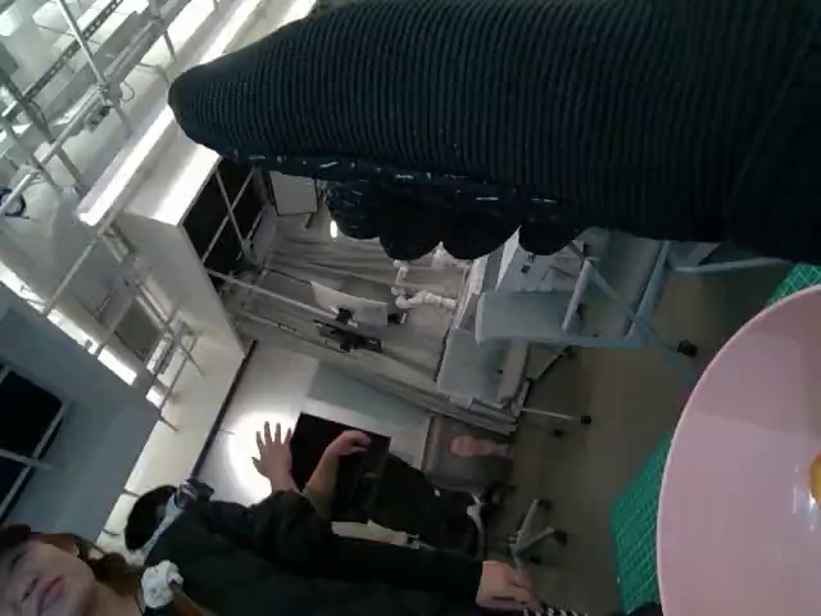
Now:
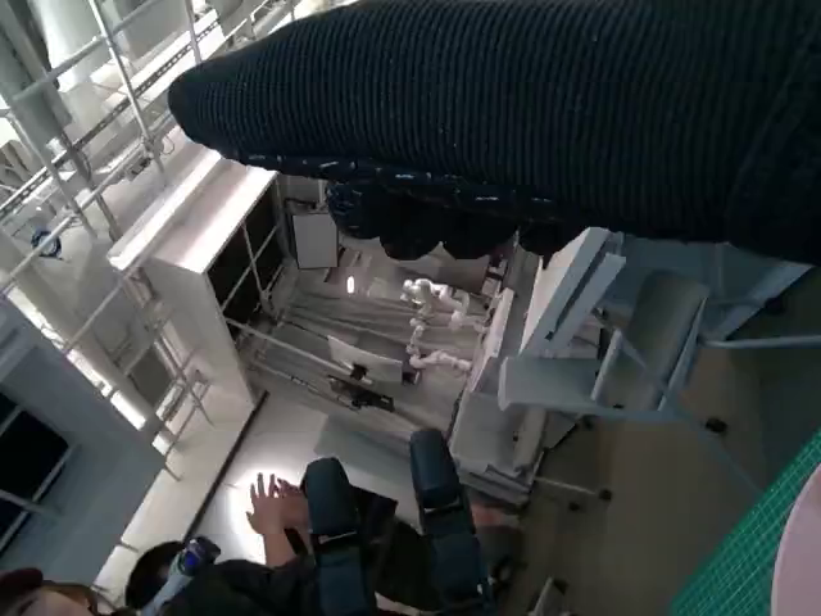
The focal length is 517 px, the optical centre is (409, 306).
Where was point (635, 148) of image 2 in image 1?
on the gripper
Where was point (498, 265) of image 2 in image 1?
hidden
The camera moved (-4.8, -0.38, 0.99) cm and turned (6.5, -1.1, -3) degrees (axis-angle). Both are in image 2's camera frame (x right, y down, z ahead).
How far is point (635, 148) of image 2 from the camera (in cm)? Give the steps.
Match in image 1: it moves with the camera, so can't triangulate
Estimated depth: about 9.0 cm
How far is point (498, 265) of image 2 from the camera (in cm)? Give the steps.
Match in image 1: hidden, so can't triangulate
Estimated depth: about 415.8 cm
